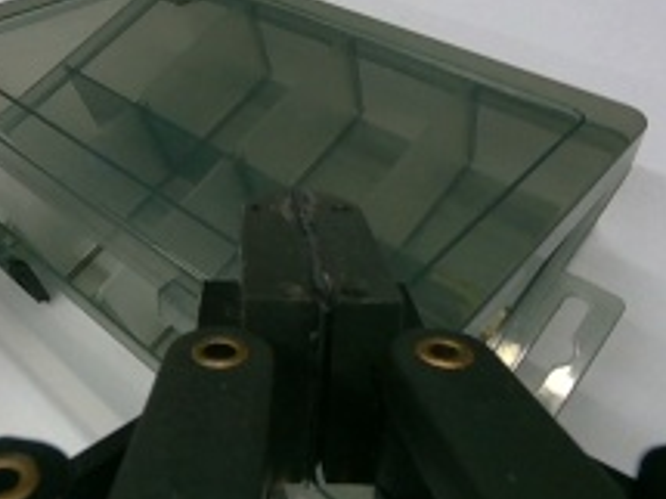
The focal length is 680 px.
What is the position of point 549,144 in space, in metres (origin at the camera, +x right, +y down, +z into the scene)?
(0.064, -0.032, 0.210)

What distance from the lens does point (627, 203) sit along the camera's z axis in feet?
0.79

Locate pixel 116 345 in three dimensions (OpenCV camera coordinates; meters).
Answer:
(-0.077, 0.034, 0.232)

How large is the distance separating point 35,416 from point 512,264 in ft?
0.53

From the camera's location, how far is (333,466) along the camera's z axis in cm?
8.2

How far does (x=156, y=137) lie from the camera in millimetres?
223

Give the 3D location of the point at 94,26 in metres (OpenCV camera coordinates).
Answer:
(-0.092, -0.086, 0.245)

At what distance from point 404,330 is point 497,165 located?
13.7cm

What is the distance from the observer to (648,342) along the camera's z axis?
0.702ft

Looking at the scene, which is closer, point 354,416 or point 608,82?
point 354,416

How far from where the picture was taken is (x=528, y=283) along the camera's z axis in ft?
0.60

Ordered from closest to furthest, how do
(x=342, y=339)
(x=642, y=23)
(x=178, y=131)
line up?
(x=342, y=339), (x=178, y=131), (x=642, y=23)

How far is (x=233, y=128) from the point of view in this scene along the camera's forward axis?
0.24m

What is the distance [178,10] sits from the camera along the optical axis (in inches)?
10.35

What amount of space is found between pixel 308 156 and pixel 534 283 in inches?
3.36

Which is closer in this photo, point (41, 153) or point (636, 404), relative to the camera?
point (41, 153)

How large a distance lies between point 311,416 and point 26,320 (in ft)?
0.64

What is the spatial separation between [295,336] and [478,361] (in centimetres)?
2.0

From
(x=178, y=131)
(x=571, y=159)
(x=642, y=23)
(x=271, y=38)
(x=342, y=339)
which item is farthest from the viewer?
(x=642, y=23)

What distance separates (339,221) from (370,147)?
0.477ft

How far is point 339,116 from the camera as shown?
0.24 m

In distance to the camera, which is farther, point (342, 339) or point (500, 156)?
point (500, 156)

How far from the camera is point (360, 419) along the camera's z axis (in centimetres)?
8.1
